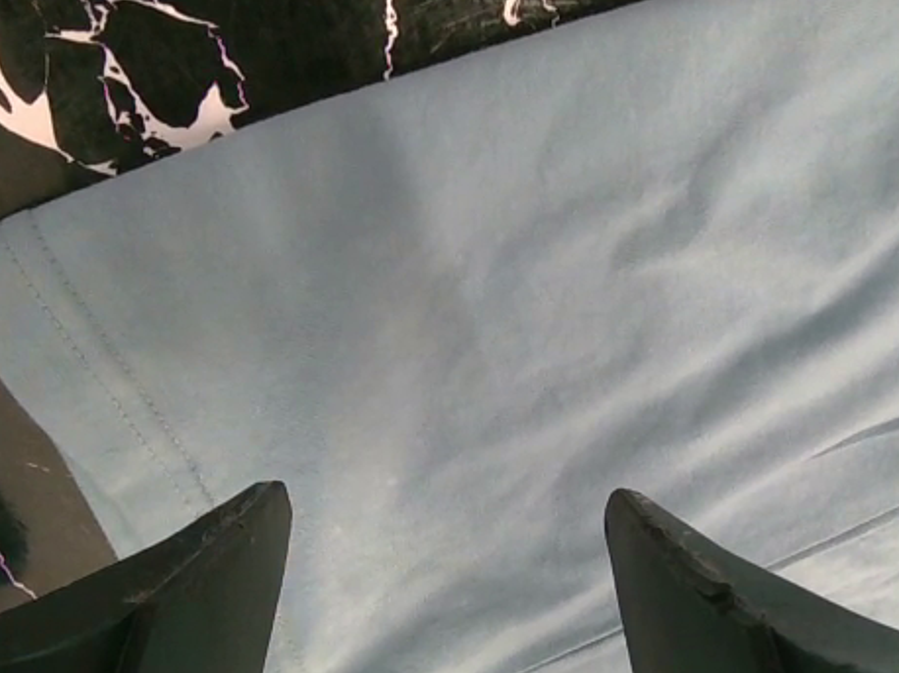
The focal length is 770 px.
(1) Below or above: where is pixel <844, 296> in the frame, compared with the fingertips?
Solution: above
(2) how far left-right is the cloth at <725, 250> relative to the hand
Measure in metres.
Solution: 0.072 to the right
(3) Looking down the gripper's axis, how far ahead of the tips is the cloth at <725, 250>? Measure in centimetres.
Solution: 8.0
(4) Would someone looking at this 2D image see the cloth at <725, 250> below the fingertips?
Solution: no
